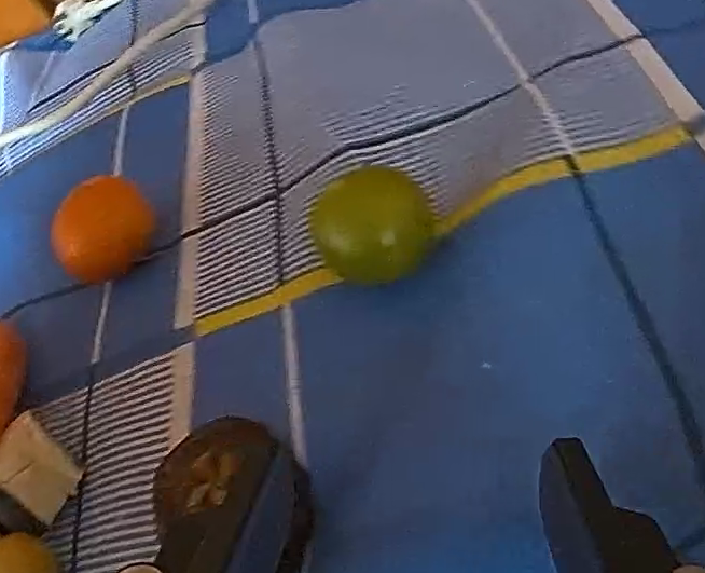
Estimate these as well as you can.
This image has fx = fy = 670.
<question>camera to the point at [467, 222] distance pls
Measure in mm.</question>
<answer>184 millimeters</answer>
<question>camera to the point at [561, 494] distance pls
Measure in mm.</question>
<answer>99 millimeters</answer>
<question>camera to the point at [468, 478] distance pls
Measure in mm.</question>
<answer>141 millimeters</answer>
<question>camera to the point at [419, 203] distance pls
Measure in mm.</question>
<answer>171 millimeters</answer>
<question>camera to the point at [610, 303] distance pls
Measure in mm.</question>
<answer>150 millimeters</answer>
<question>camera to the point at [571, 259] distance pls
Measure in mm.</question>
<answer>162 millimeters</answer>
